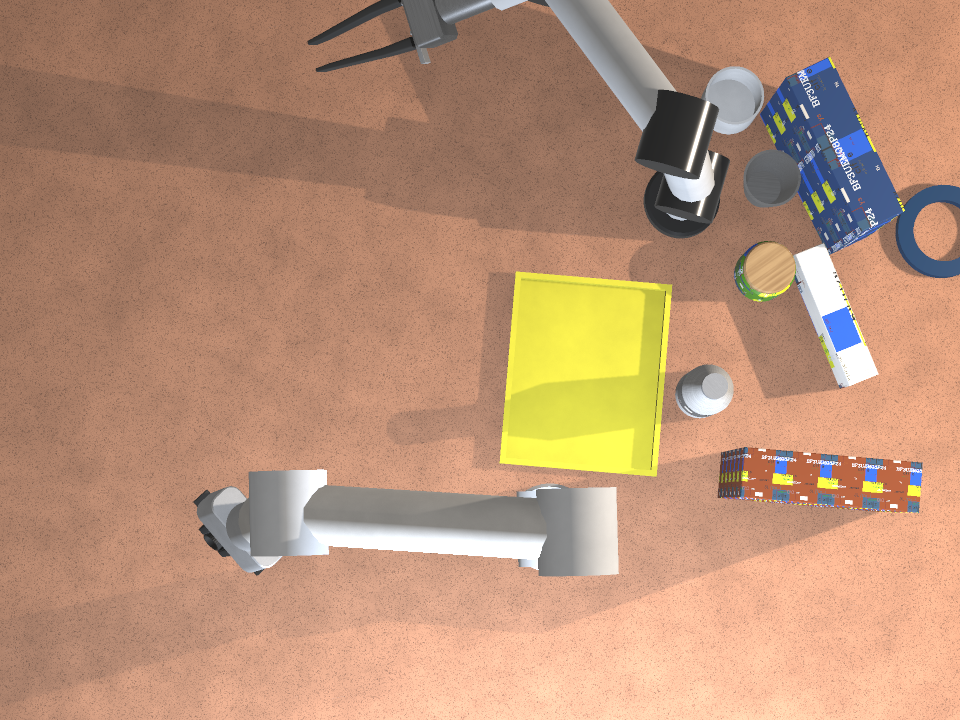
Camera-to-mug @ <734, 98> range?
1. 11.85m 2. 3.37m 3. 6.32m 4. 1.80m
Answer: 2. 3.37m
Tell me how far into the scene the box @ <831, 156> sits, measured from the camera.
1. 5.14m 2. 8.59m 3. 3.07m 4. 1.84m
Answer: 3. 3.07m
how much deeper in the frame is the jar @ <765, 271> than the surface at <303, 542>
1. 0.44m 2. 0.19m 3. 0.12m 4. 0.29m
Answer: 1. 0.44m
distance from the jar @ <765, 271> to the mug @ <734, 98>?
1. 0.25m 2. 0.36m
Answer: 1. 0.25m
Work out how far the surface at <711, 492> is from the camera's viewpoint.
1. 1.88m 2. 3.35m
Answer: 2. 3.35m
I want to know how far the surface at <661, 225> is from the camera.
1. 0.79m 2. 2.06m 3. 1.27m 4. 3.33m
Answer: 4. 3.33m
What's the z-distance of the cup @ <771, 179> from the camera?
1. 3.36m 2. 7.00m 3. 1.62m 4. 0.78m
Answer: 1. 3.36m
